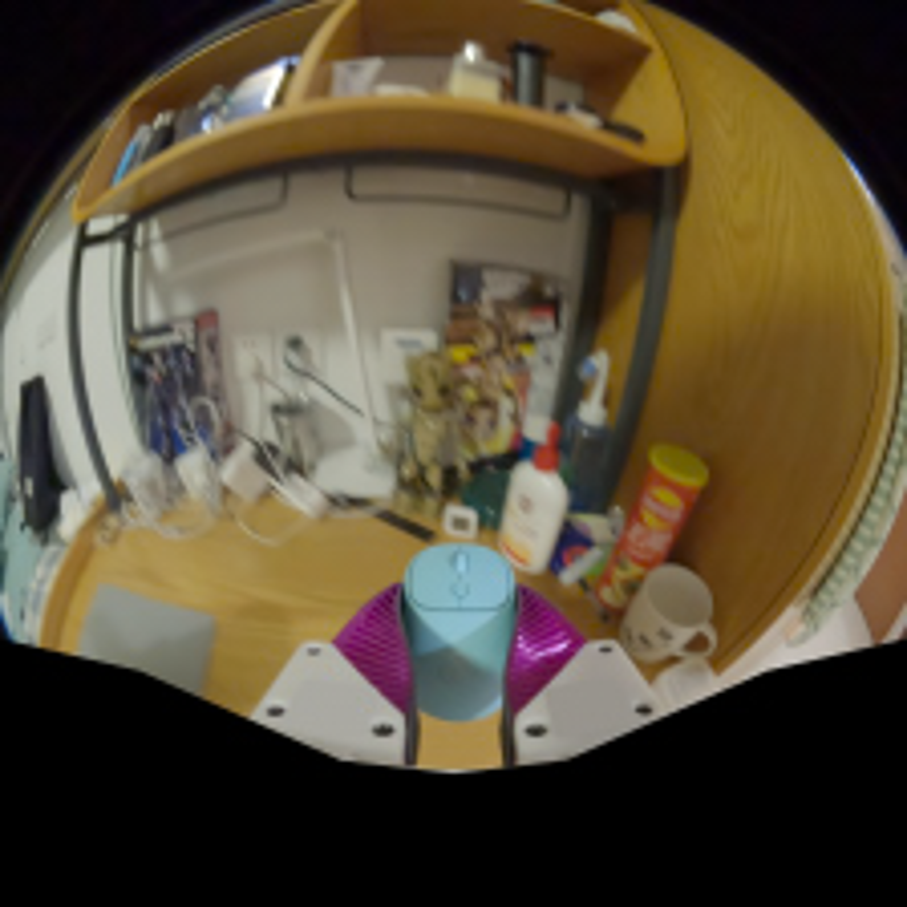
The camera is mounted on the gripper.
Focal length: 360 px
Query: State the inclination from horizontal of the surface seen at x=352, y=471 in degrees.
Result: ~3 deg
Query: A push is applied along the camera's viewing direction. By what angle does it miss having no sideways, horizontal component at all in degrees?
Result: ~60 deg
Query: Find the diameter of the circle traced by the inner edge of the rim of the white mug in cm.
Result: ~8.4 centimetres
